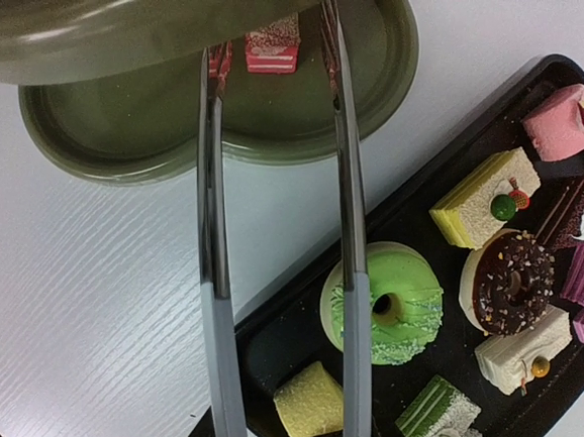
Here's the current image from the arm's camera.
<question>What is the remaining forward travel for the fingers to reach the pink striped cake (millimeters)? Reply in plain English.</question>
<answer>I'd say 123 millimetres.</answer>
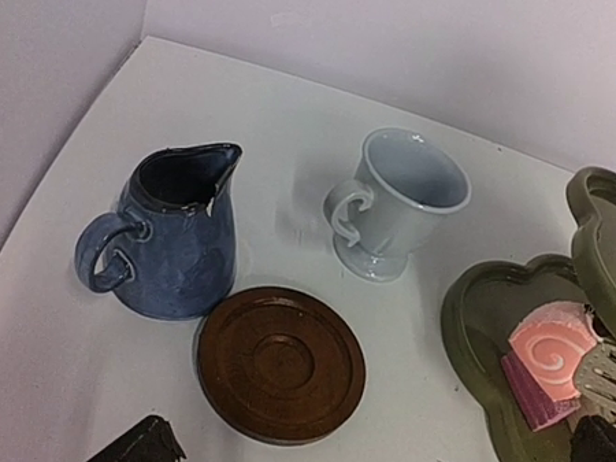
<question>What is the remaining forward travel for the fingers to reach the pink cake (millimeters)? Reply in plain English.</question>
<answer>I'd say 156 millimetres.</answer>
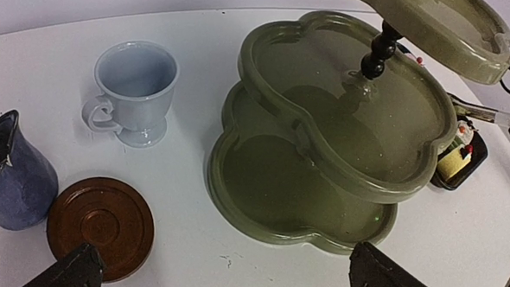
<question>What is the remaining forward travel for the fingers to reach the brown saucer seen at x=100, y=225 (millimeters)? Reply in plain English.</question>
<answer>I'd say 122 millimetres.</answer>
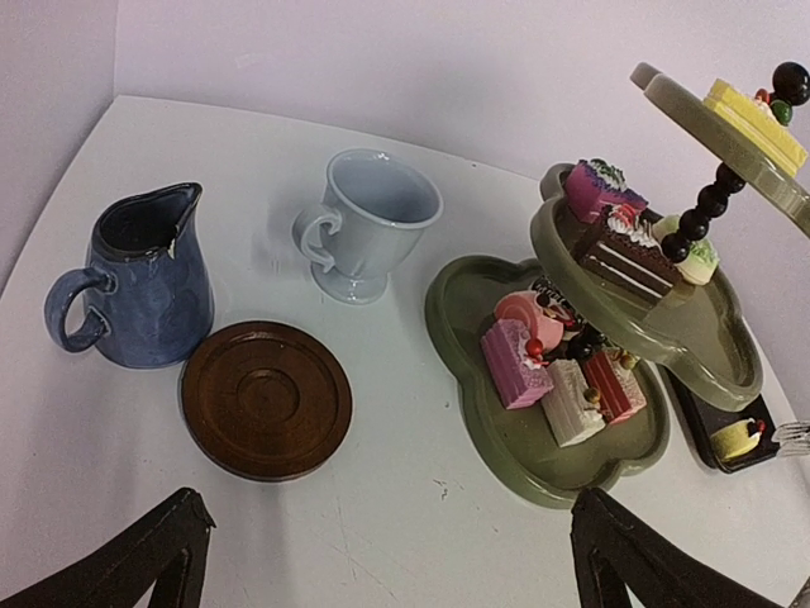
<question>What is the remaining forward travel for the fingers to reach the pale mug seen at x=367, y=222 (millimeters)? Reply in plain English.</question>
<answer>I'd say 205 millimetres.</answer>
